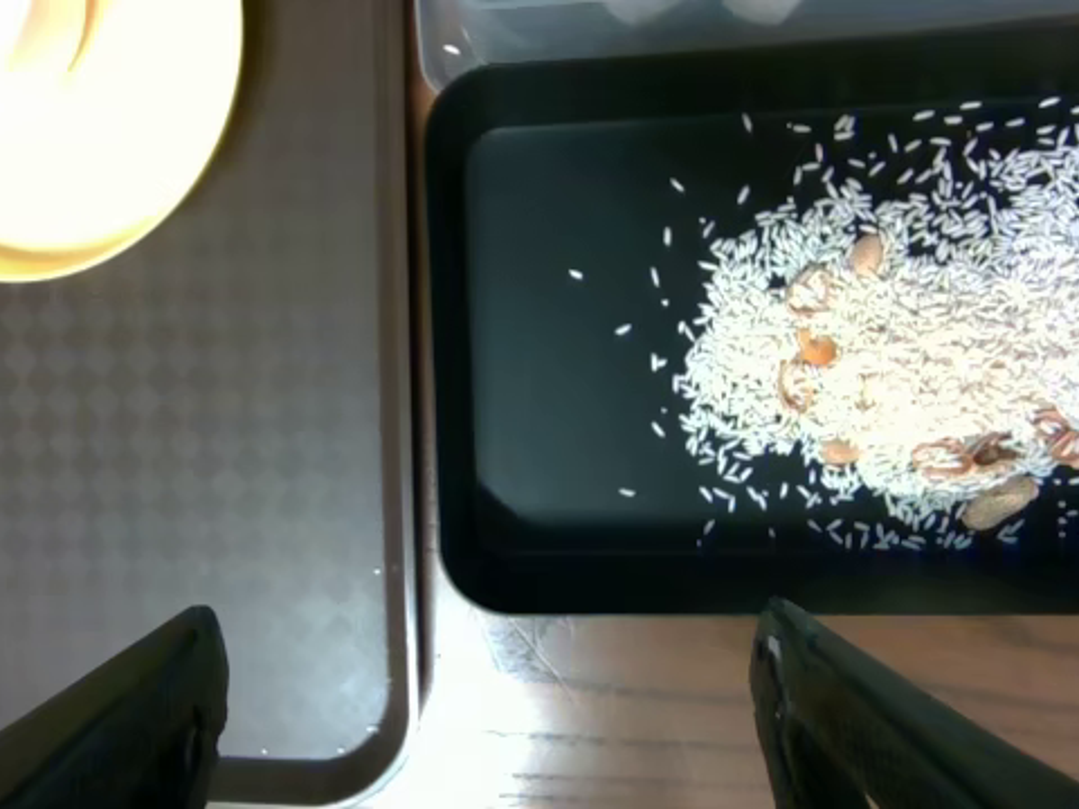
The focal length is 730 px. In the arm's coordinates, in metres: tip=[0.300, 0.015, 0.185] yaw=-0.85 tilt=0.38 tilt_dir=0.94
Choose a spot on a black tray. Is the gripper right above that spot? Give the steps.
Black tray: pixel (563, 138)
Where the gripper would land: (517, 459)
Offset right in the picture ≈ 0.015 m
Offset up in the picture ≈ 0.124 m
Picture right, in the arm's axes = (cos(yaw), sin(yaw)) = (cos(-0.85), sin(-0.85)) = (0.660, -0.751)
Picture up, in the arm's axes = (-sin(yaw), cos(yaw)) = (0.751, 0.660)
Move = offset right · picture right + offset up · picture up = 0.015 · (0.660, -0.751) + 0.124 · (0.751, 0.660) = (0.103, 0.071) m
Target = tip + move = (0.300, 0.015) + (0.103, 0.071) = (0.403, 0.086) m
Length of the move = √(0.103² + 0.071²) = 0.125 m
Lined up (within 0.02 m)? 0.125 ≥ 0.02, so no
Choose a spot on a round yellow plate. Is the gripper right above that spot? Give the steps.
Round yellow plate: pixel (14, 183)
Where the gripper would land: (517, 459)
Offset right in the picture ≈ -0.205 m
Offset up in the picture ≈ 0.109 m
Picture right, in the arm's axes = (cos(yaw), sin(yaw)) = (cos(-0.85), sin(-0.85)) = (0.660, -0.751)
Picture up, in the arm's axes = (-sin(yaw), cos(yaw)) = (0.751, 0.660)
Move = offset right · picture right + offset up · picture up = -0.205 · (0.660, -0.751) + 0.109 · (0.751, 0.660) = (-0.053, 0.226) m
Target = tip + move = (0.300, 0.015) + (-0.053, 0.226) = (0.247, 0.241) m
Length of the move = √((-0.053)² + 0.226²) = 0.232 m
Lined up (within 0.02 m)? 0.232 ≥ 0.02, so no
